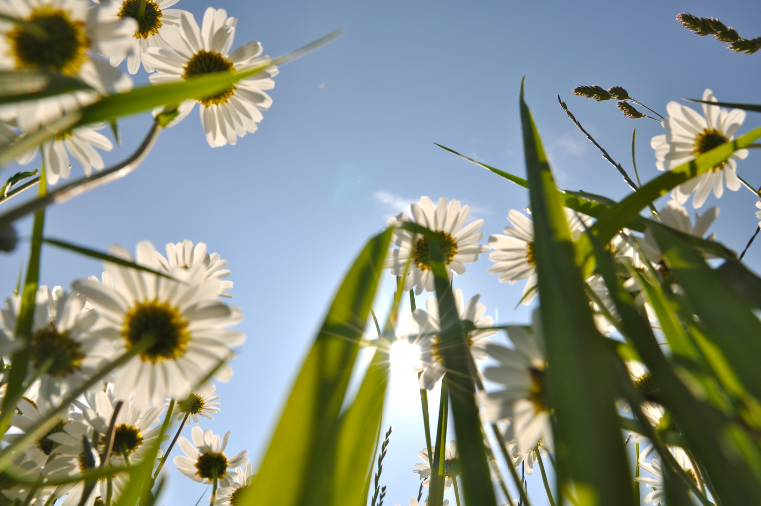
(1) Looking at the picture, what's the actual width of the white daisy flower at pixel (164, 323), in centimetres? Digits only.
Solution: 4.1
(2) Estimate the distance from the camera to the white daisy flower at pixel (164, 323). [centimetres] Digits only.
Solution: 12.0
